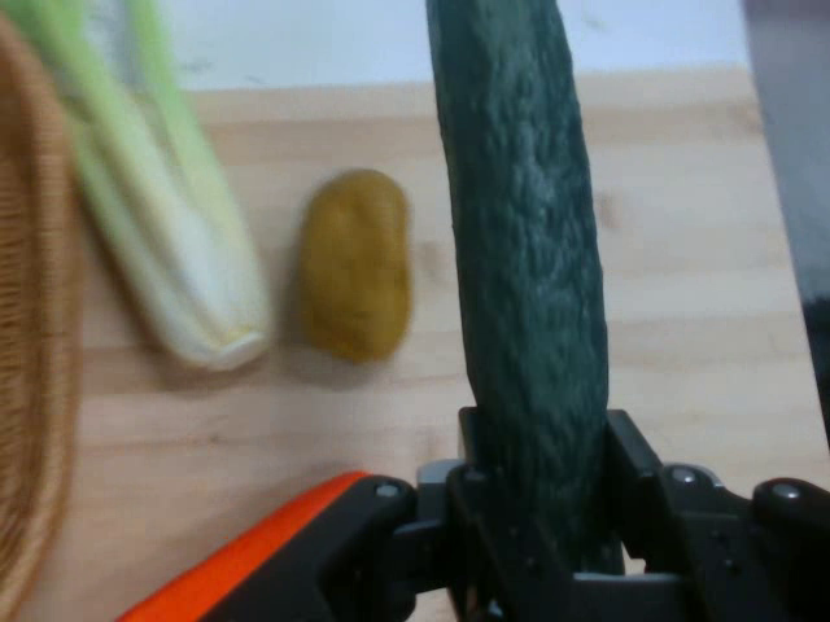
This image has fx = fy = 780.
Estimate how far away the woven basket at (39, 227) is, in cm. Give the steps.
Actual size ~ 20.6 cm
Edges: (40, 66), (40, 561)
Size in pixels = 561 - 66 = 495 px
Depth = focal length * actual size / size in pixels = 780 * 20.6 / 495 = 32.5 cm
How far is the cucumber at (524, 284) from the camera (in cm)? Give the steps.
Actual size ~ 2.9 cm
Edges: (459, 292), (601, 276)
Size in pixels = sqrt((601 - 459)**2 + (292 - 276)**2) = 143 px
Depth = focal length * actual size / size in pixels = 780 * 2.9 / 143 = 15.8 cm
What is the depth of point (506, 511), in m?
0.119
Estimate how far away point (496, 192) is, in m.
0.154
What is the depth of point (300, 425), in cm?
37.9
